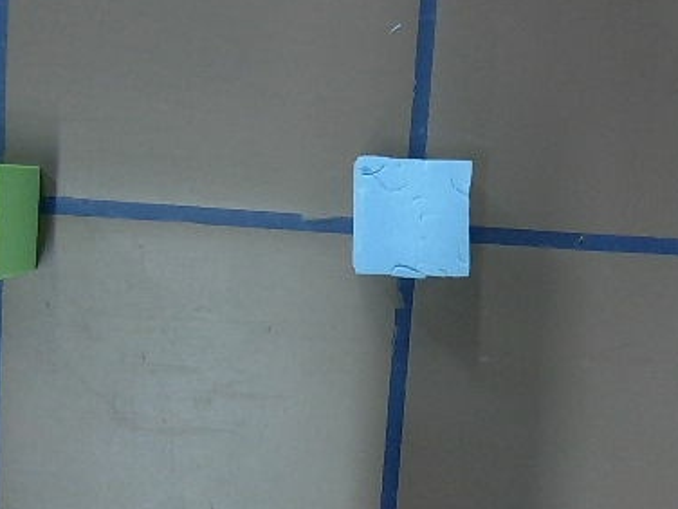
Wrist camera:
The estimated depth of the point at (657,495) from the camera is 50 centimetres.
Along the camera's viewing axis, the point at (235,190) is 49 centimetres out.
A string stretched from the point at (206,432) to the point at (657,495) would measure 28 centimetres.
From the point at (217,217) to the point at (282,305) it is 6 centimetres.
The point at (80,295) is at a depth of 49 centimetres.
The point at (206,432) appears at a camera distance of 49 centimetres.
